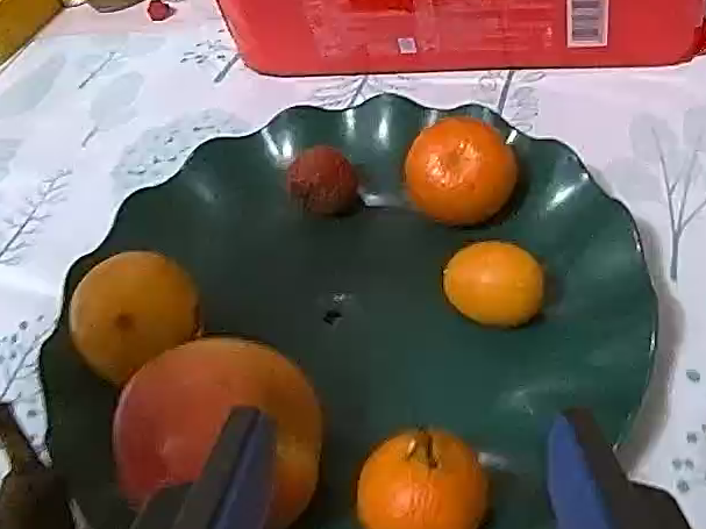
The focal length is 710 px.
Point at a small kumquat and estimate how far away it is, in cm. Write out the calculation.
Pixel: (492, 285)
Edge pixels: (442, 285), (546, 285)
Apparent span = 546 - 442 = 104 px
True span ~ 3.8 cm
Depth = focal length * true span / apparent span = 710 * 3.8 / 104 = 25.9 cm
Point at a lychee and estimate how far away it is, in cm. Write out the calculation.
Pixel: (318, 180)
Edge pixels: (298, 154), (352, 212)
Apparent span = sqrt((352 - 298)**2 + (212 - 154)**2) = 79 px
True span ~ 3.5 cm
Depth = focal length * true span / apparent span = 710 * 3.5 / 79 = 31.5 cm
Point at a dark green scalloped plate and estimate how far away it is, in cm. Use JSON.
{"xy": [560, 370], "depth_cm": 24.6}
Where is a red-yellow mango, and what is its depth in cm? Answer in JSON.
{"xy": [199, 416], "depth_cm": 18.8}
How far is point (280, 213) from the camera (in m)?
0.326
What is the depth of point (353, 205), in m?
0.324
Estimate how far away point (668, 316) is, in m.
0.264
